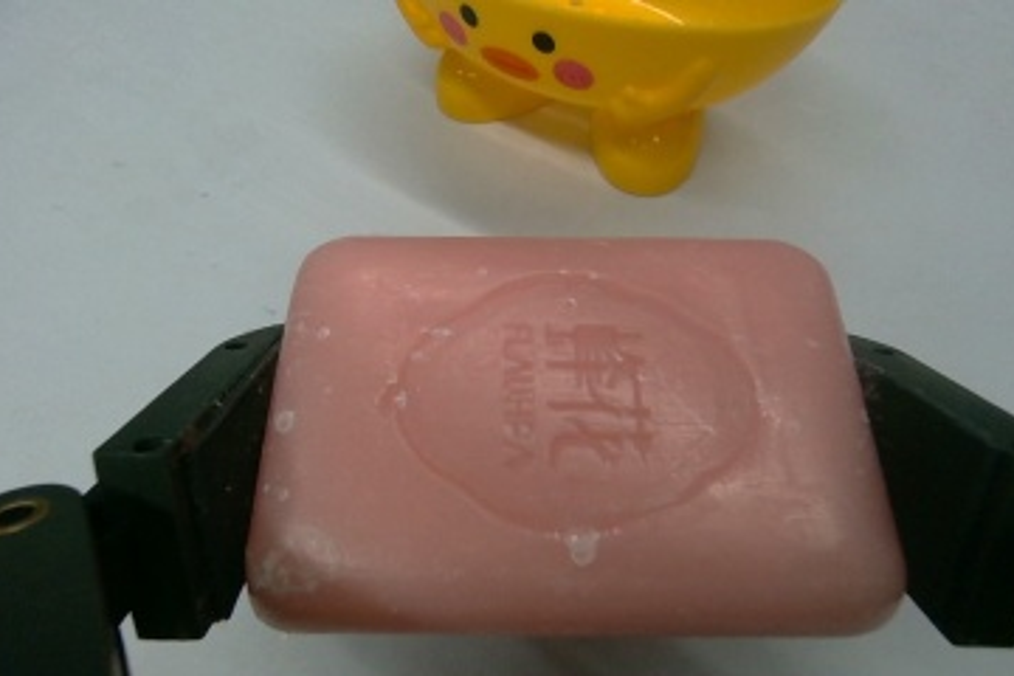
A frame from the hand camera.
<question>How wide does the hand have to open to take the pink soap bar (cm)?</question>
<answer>4.9 cm</answer>
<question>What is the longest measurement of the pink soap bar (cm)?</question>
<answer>7.4 cm</answer>
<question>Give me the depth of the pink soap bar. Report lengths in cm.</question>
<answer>7.1 cm</answer>
